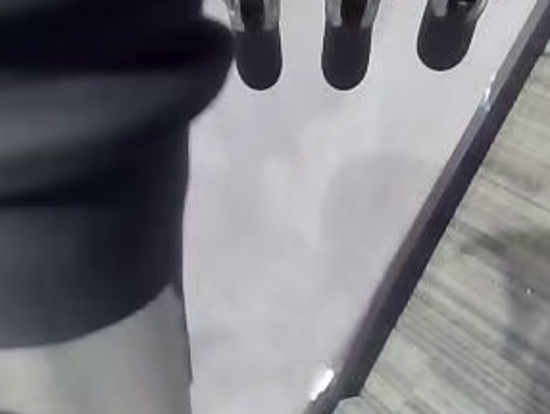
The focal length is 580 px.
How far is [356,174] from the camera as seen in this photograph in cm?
45.5

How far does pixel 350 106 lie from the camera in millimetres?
414

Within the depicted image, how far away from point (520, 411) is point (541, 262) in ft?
0.51

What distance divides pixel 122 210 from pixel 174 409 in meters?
0.03

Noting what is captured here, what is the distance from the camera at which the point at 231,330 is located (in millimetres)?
429

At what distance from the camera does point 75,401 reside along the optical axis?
6.2 cm

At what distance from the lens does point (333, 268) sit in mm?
494

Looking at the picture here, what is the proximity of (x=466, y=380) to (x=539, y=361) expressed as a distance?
8.1cm

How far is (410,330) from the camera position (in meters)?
0.68

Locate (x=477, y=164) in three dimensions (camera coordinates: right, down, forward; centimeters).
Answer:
(21.1, -4.4, 60.5)

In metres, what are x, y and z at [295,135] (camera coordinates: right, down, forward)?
(0.013, -0.047, 0.385)

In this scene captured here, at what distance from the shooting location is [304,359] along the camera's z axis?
20.94 inches

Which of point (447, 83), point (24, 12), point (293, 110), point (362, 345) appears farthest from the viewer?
point (362, 345)

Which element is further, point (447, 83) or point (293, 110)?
point (447, 83)

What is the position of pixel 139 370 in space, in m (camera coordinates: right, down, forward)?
(-0.015, 0.018, 0.063)

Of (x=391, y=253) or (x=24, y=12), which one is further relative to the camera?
(x=391, y=253)

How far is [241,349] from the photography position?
45.1 centimetres

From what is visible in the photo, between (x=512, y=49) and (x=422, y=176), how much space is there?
0.15m

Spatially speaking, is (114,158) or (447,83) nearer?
(114,158)

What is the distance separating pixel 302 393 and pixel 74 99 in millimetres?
550

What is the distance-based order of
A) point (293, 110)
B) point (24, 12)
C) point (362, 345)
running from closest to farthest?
point (24, 12)
point (293, 110)
point (362, 345)

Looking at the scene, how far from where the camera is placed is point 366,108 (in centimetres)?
42.9

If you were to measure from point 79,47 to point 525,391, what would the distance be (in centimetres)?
64.5
